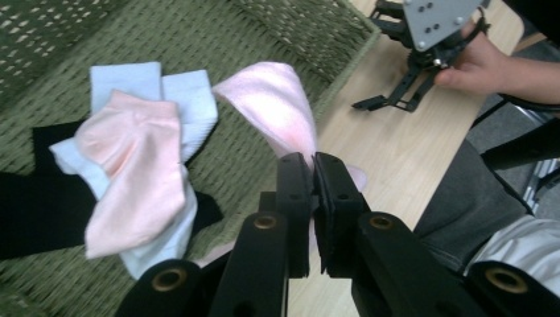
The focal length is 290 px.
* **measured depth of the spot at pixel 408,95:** 37.0 cm
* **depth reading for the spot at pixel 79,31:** 30.0 cm
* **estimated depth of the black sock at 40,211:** 26.2 cm
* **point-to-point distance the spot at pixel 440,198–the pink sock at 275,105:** 42.5 cm
